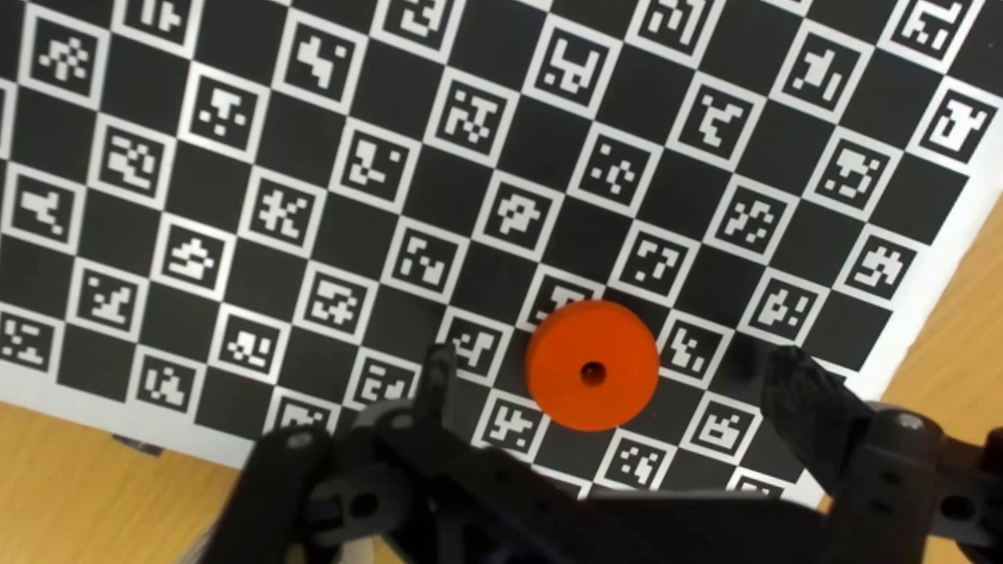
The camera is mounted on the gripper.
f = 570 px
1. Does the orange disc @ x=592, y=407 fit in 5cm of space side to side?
Yep
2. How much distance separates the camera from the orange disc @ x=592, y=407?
15.9cm
